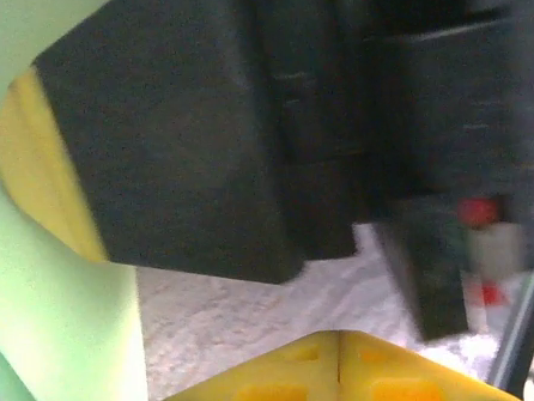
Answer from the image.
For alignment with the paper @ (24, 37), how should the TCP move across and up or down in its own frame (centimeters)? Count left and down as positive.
7.5, -5.5

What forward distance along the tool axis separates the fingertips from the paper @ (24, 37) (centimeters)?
4.6

